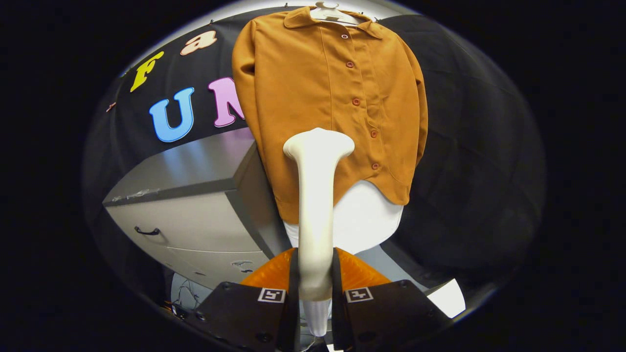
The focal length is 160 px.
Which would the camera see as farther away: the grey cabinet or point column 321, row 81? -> Point column 321, row 81
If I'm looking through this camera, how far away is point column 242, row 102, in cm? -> 22.5 centimetres
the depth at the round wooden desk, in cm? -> Round wooden desk not visible
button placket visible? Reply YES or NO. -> YES
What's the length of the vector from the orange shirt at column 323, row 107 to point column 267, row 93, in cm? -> 10.2 centimetres
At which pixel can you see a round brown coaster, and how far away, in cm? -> Can't see any round brown coaster
